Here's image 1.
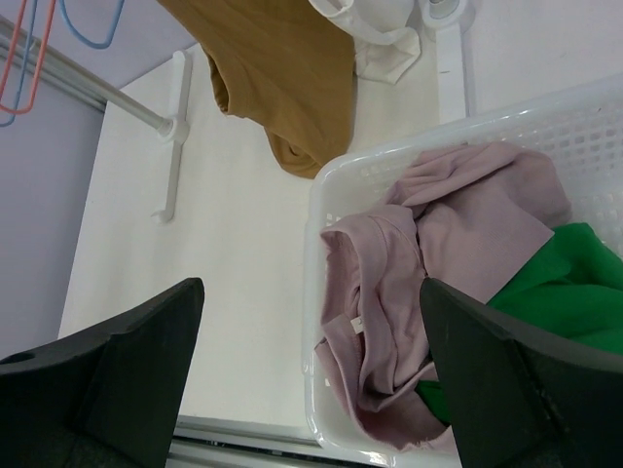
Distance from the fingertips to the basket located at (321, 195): 23.3 cm.
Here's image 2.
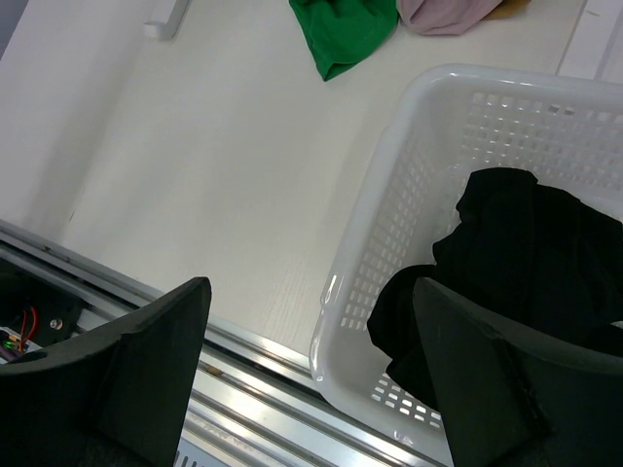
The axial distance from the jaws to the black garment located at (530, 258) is 5.9 cm.
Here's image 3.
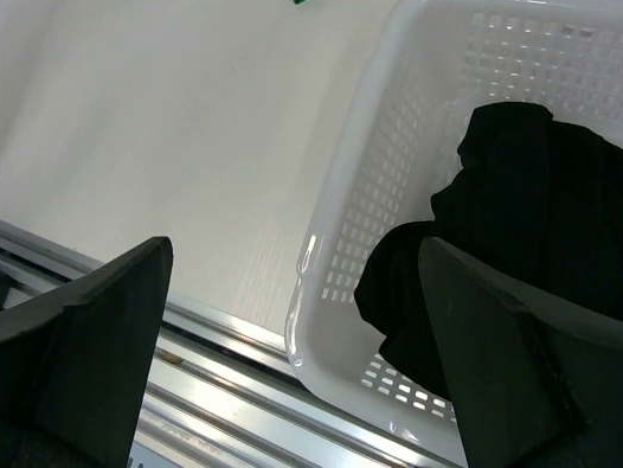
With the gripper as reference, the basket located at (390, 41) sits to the right.
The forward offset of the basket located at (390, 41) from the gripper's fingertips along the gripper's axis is 17.7 cm.
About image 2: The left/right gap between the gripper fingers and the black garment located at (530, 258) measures 13.5 cm right.
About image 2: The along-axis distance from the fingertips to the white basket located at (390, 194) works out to 13.2 cm.
